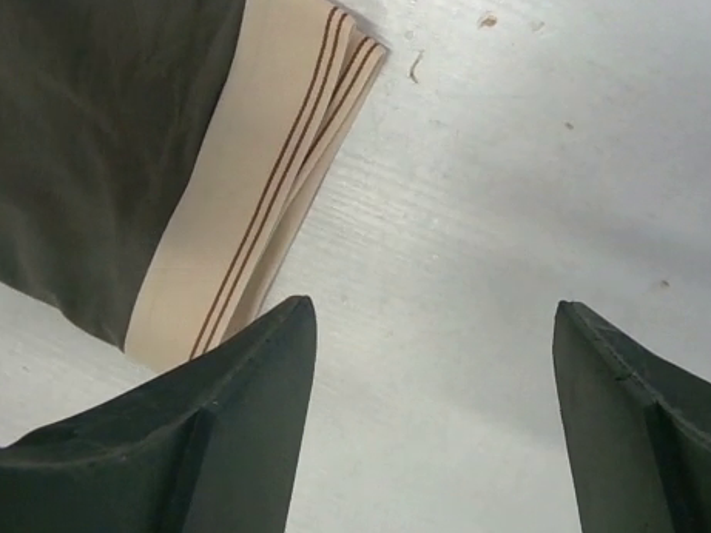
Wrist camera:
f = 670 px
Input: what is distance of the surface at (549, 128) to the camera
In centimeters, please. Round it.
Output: 21 centimeters
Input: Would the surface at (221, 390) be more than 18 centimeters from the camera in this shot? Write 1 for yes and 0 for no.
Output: 0
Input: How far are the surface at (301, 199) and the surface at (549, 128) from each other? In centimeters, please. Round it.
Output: 9 centimeters
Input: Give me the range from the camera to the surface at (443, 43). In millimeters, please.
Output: 214 millimeters
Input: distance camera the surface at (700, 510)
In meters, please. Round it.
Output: 0.06 meters
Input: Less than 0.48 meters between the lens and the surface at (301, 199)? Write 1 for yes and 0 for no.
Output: 1
